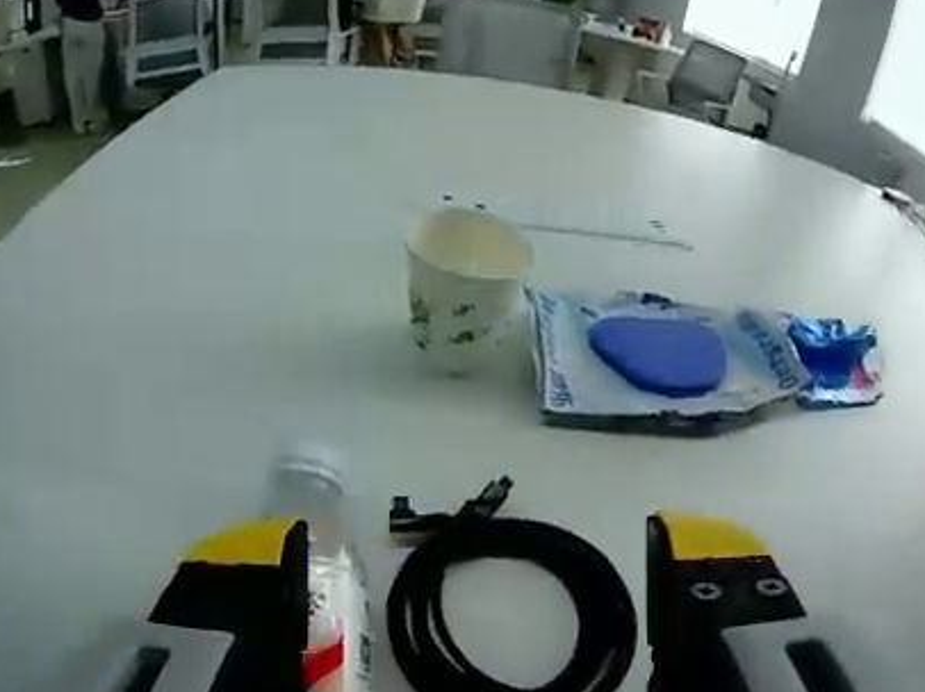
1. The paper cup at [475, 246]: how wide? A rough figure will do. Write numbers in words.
Six centimetres.
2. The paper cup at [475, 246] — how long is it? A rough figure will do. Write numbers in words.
Ten centimetres.
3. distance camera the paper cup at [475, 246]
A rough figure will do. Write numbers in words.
Twenty-eight centimetres.
